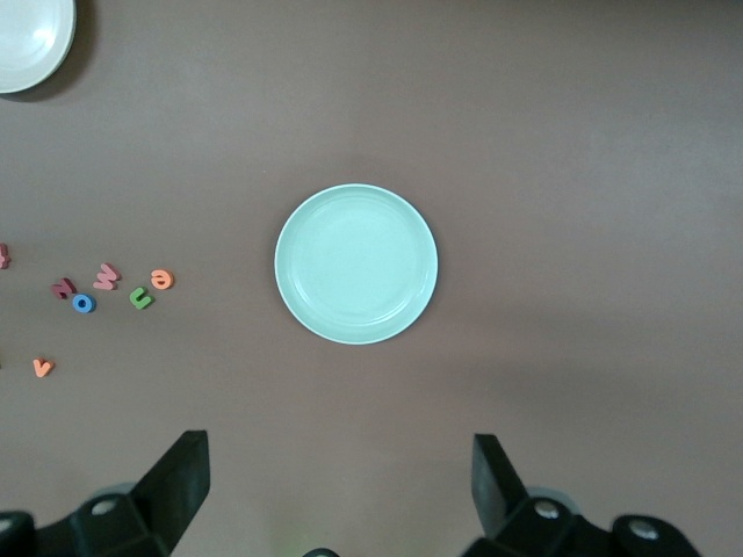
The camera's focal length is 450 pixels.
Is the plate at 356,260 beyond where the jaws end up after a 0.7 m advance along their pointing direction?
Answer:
No
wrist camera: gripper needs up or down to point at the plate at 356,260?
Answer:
up
